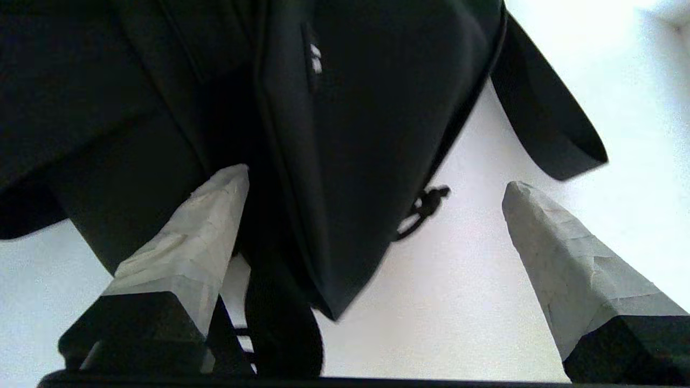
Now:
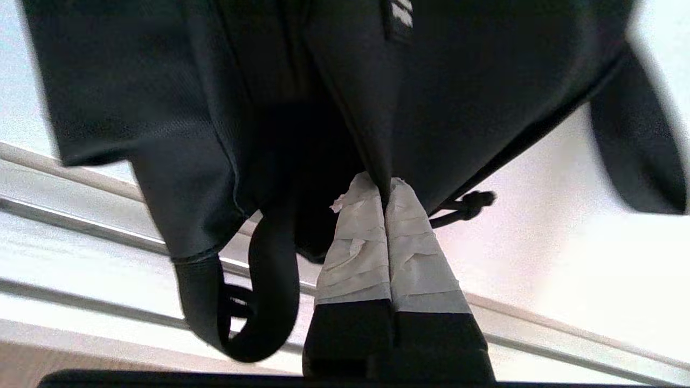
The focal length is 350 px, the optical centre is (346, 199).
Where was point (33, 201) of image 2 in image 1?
out of view
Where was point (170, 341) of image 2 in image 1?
out of view
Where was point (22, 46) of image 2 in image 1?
out of view
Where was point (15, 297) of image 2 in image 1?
out of view
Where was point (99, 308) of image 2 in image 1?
out of view
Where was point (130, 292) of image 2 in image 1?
out of view
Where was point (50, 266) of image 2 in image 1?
out of view
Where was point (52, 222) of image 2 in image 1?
out of view
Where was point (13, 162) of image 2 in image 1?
out of view
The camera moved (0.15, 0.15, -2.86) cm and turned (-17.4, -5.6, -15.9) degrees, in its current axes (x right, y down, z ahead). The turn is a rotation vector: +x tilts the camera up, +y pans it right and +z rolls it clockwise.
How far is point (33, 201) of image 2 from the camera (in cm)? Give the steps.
Match in image 1: out of view, so can't triangulate
Estimated depth ≈ 17.5 cm
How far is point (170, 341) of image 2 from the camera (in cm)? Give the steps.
Match in image 1: out of view, so can't triangulate
Estimated depth ≈ 20.0 cm
